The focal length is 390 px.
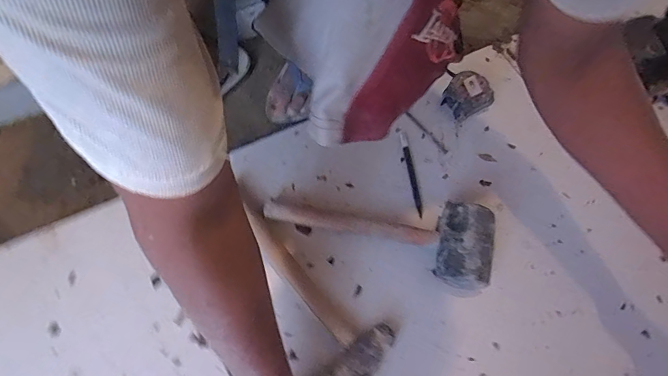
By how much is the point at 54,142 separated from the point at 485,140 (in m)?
0.677

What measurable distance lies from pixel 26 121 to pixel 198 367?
47.1 centimetres

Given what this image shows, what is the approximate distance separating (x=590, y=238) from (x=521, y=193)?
0.113 meters

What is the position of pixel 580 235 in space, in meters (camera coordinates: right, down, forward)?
(0.363, 0.070, 0.578)

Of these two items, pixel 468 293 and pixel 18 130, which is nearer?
pixel 468 293

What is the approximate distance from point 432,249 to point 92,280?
0.457 metres

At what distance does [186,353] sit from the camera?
0.486 m

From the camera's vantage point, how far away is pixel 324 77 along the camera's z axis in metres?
0.258

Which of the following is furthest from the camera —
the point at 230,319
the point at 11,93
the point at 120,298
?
the point at 11,93

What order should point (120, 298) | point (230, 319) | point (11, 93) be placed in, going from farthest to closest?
1. point (11, 93)
2. point (120, 298)
3. point (230, 319)

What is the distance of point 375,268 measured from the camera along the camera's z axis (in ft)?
1.755

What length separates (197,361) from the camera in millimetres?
482

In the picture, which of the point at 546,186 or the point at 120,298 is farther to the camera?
the point at 546,186

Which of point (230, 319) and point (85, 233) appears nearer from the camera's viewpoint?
point (230, 319)

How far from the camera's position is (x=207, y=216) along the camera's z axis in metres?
0.280

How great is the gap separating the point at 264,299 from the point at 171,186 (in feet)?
0.562

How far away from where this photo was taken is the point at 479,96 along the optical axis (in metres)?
0.614

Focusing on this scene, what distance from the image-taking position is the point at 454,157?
61.3 centimetres

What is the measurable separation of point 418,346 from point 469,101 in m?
0.372

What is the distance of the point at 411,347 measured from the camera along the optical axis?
0.507m

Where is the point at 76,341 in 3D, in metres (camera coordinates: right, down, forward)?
(-0.320, 0.191, 0.486)

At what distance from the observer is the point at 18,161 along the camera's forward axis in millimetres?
596

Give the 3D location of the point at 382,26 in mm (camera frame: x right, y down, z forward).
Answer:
(29, -97, 237)
